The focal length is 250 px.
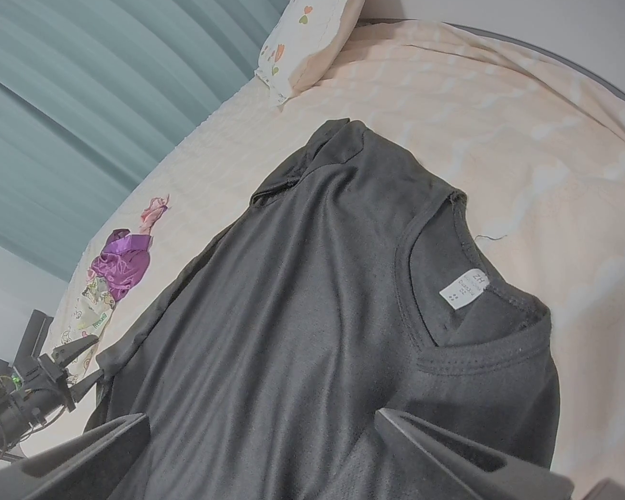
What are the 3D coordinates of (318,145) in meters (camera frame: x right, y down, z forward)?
(0.011, -0.131, 0.310)

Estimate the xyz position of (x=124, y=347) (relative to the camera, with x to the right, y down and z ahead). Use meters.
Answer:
(-0.305, 0.154, 0.311)

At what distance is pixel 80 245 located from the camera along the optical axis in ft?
5.547

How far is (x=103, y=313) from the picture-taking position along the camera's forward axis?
43.0 centimetres

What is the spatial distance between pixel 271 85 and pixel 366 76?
0.907 ft

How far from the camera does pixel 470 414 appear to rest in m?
0.104

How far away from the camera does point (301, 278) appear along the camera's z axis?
225mm

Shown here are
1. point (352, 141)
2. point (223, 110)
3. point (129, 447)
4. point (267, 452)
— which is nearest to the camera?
point (129, 447)

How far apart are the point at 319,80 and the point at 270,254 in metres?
0.465

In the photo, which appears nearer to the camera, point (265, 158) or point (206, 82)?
point (265, 158)

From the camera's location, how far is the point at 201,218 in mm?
425

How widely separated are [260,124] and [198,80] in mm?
1065

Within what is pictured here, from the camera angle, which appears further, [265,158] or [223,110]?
[223,110]

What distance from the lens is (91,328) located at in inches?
15.85

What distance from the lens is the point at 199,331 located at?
0.252 meters

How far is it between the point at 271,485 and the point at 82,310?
22.77 inches

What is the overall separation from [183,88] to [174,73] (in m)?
0.103

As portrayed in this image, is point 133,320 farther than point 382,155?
Yes

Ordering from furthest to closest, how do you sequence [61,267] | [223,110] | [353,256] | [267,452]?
1. [61,267]
2. [223,110]
3. [353,256]
4. [267,452]

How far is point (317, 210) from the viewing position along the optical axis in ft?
0.847

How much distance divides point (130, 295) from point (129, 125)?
138.8 centimetres

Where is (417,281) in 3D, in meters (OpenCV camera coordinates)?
(0.076, 0.021, 0.178)

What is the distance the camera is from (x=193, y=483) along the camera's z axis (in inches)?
5.56
